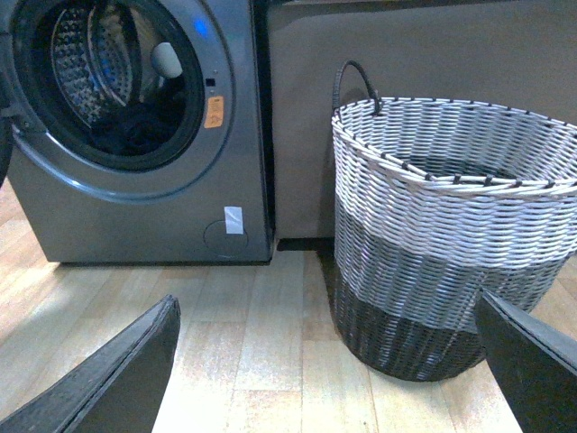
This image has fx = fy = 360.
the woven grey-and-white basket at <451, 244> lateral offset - 202 mm right
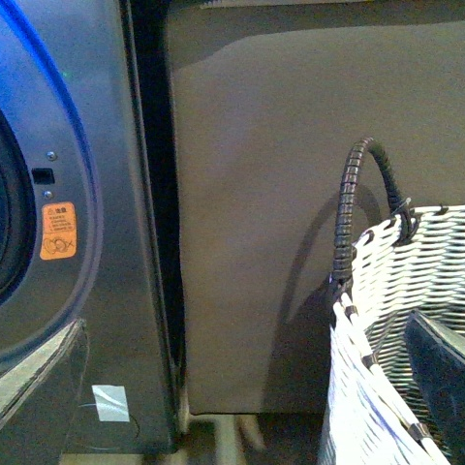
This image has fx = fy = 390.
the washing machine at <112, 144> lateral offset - 87 mm left
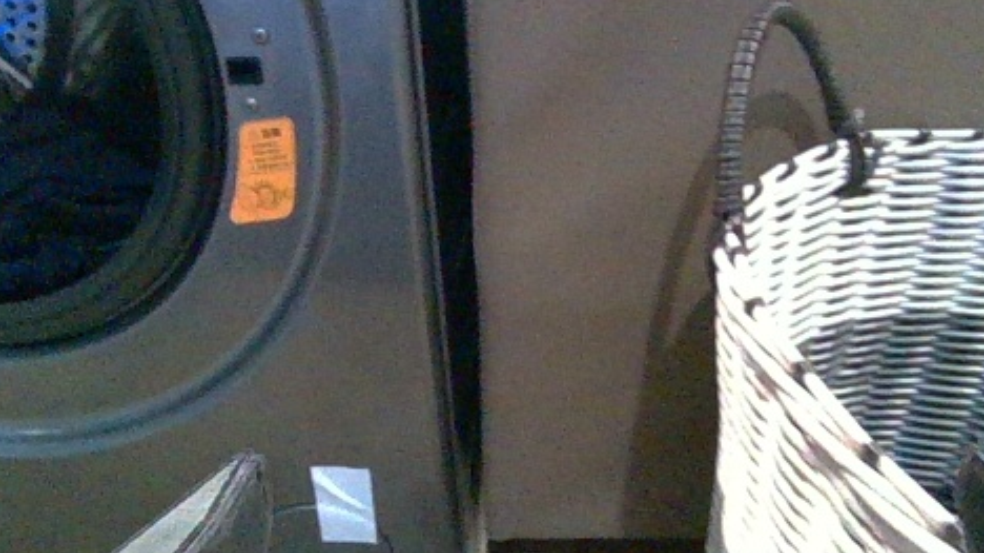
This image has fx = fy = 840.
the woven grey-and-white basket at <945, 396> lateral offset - 226 mm right
